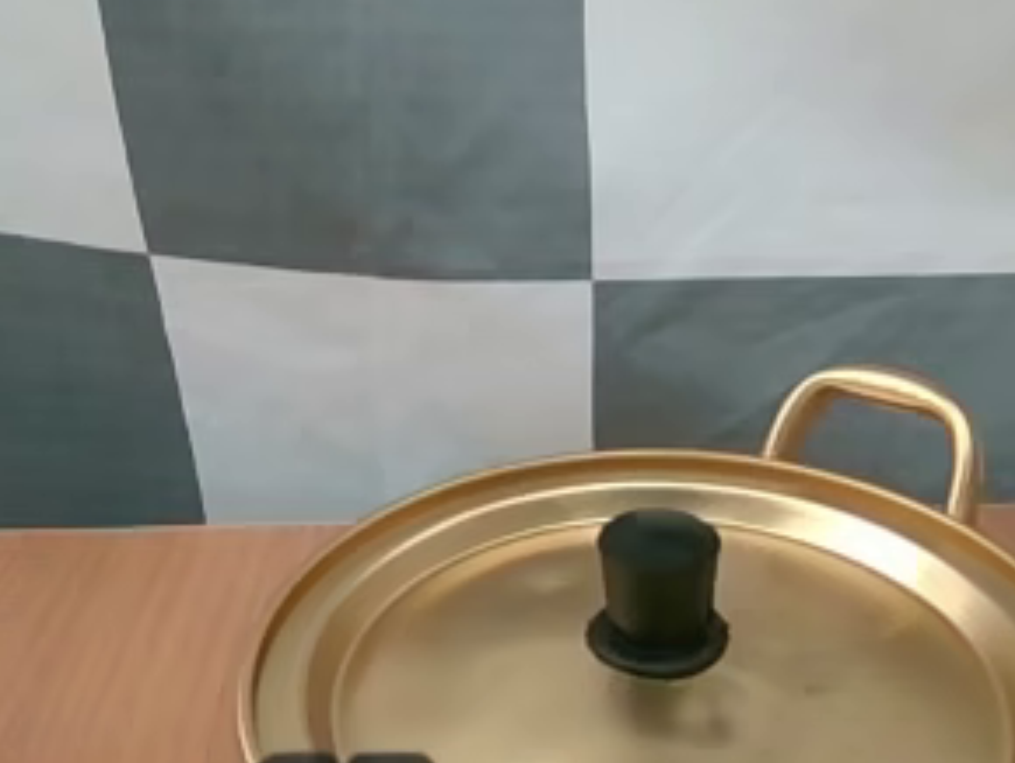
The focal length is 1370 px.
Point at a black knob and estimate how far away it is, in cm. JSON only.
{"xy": [659, 628], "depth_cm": 26.2}
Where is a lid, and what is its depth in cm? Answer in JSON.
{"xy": [761, 729], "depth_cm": 25.0}
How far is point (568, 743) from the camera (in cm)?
24.9
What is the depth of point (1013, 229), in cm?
45.5
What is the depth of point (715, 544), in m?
0.262
